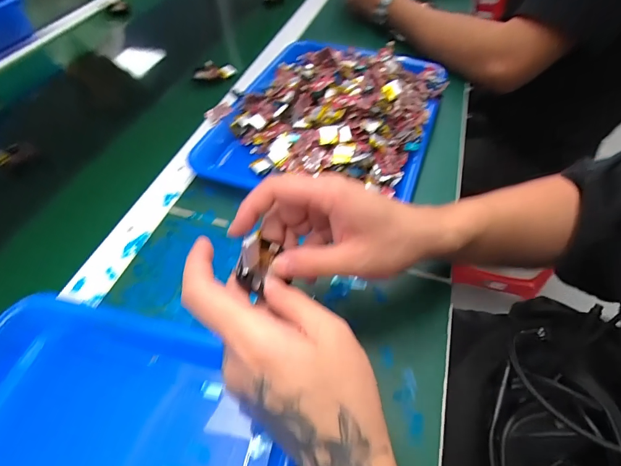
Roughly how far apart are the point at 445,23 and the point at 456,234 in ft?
1.48

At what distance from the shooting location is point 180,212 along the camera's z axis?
383 mm

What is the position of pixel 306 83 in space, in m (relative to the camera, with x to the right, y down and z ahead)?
(-0.005, -0.178, 0.422)

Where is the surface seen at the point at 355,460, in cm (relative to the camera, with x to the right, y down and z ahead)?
(2.1, 10.8, 16.8)

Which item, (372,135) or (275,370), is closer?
(275,370)

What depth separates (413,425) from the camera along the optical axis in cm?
25.8

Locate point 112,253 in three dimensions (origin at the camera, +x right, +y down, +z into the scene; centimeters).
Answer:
(-19.7, 2.0, 35.2)

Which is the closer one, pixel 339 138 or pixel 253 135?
pixel 339 138

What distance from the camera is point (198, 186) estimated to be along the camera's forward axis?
15.94 inches

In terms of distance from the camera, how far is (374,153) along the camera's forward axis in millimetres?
384

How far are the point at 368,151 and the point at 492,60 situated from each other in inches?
10.98

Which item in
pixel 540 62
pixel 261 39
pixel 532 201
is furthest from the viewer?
pixel 261 39

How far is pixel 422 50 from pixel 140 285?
22.65 inches

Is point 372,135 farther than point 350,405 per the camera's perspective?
Yes

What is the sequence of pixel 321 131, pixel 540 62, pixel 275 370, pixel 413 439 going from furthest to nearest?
pixel 540 62
pixel 321 131
pixel 413 439
pixel 275 370

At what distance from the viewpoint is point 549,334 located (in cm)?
36.5

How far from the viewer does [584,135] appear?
2.210 feet

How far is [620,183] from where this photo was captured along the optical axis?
0.29 meters

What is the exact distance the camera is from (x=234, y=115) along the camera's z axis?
1.459ft

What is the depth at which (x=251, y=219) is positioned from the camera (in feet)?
0.79

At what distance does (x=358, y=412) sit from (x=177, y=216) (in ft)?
0.93

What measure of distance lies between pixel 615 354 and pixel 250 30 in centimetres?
110.1

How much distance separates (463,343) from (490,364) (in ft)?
0.18
